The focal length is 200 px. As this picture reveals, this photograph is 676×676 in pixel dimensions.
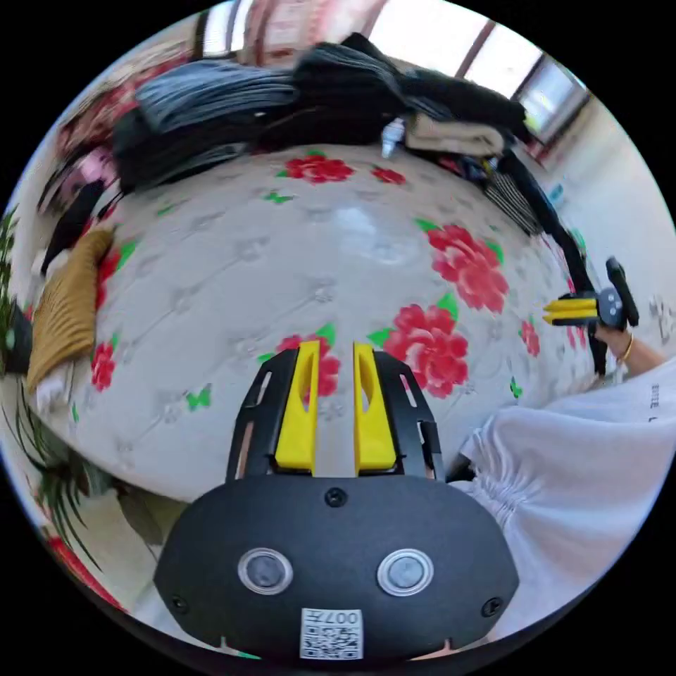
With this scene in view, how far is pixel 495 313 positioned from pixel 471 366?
0.125 m

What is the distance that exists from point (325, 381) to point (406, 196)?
0.392 meters

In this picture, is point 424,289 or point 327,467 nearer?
point 327,467

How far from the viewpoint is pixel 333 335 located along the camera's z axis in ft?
0.759

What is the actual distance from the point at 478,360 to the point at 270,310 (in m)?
0.297

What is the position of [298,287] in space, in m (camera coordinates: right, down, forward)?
(-0.053, -0.072, 0.240)

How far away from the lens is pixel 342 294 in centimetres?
24.6

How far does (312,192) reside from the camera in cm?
29.1

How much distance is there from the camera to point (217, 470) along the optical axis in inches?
6.68

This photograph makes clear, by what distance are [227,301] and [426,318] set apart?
0.864 feet

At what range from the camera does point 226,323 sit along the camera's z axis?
0.215 metres

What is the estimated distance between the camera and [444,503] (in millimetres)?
42

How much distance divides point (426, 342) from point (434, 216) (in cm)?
27.7

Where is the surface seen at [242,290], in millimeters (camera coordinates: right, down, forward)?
(-124, -69, 228)

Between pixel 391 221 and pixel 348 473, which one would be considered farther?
pixel 391 221

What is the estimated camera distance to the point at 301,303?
9.27 inches

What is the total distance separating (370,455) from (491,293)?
37.7 cm

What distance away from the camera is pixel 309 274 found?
247 millimetres

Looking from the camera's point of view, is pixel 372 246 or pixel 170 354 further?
pixel 372 246

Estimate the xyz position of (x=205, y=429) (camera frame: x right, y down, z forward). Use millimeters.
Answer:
(-152, 96, 180)

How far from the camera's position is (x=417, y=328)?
9.85 inches
